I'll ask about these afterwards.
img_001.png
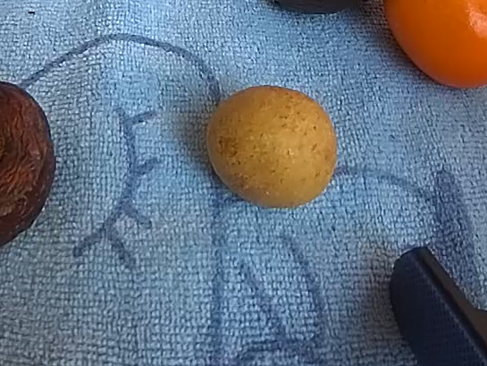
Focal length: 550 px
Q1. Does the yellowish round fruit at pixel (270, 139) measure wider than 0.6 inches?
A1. yes

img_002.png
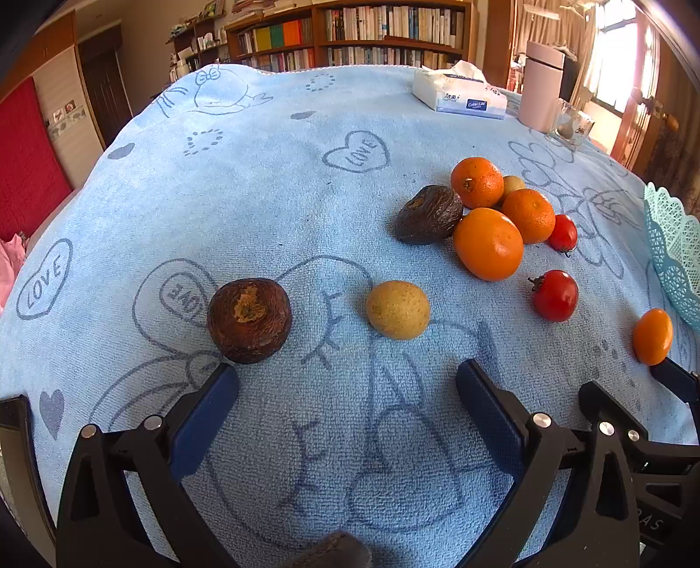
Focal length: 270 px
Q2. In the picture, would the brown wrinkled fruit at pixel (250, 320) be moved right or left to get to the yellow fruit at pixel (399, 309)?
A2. right

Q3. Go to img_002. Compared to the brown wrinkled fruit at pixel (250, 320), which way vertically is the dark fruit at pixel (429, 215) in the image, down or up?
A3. up

